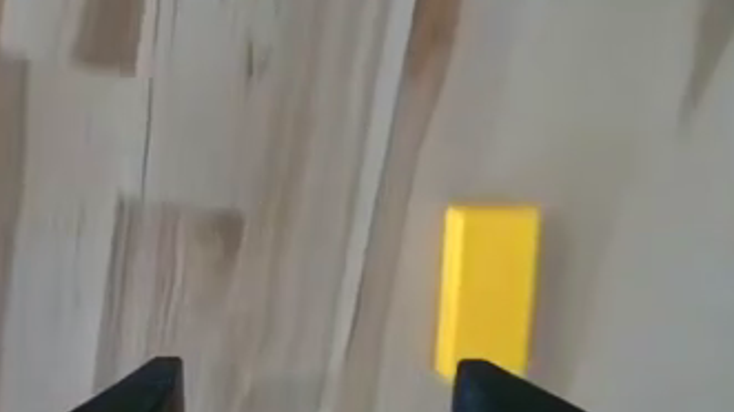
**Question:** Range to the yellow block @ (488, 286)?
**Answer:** 10.0in or so.

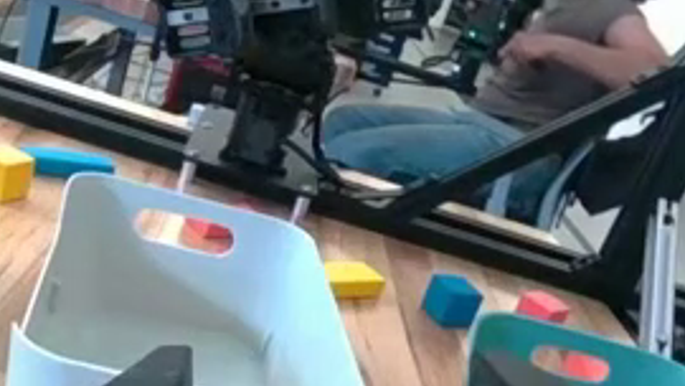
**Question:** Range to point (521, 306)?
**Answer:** 26.0in or so.

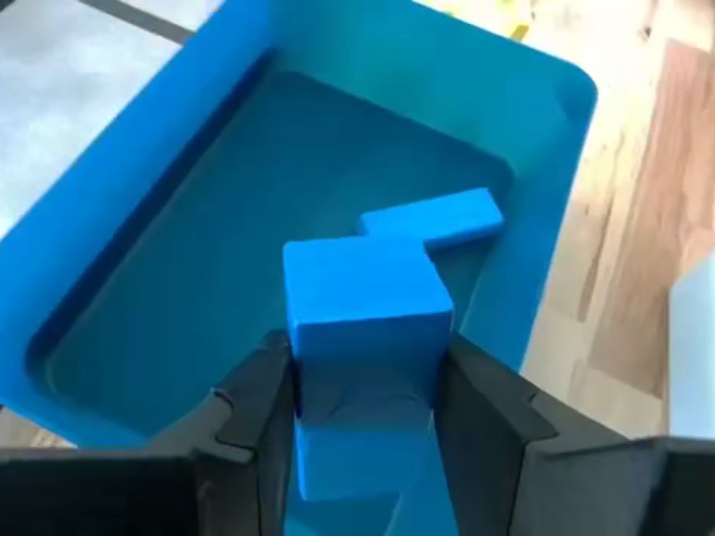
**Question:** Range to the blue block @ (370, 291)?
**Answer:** 3.7in or so.

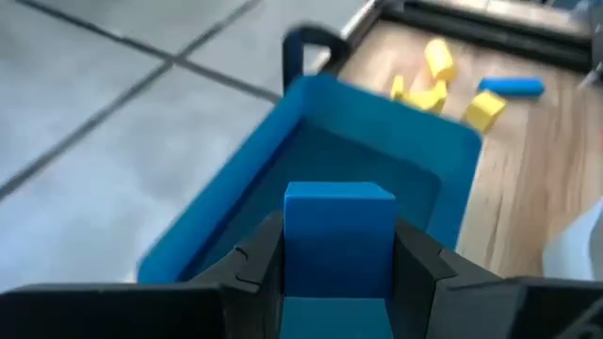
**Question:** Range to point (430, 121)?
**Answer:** 11.4in or so.

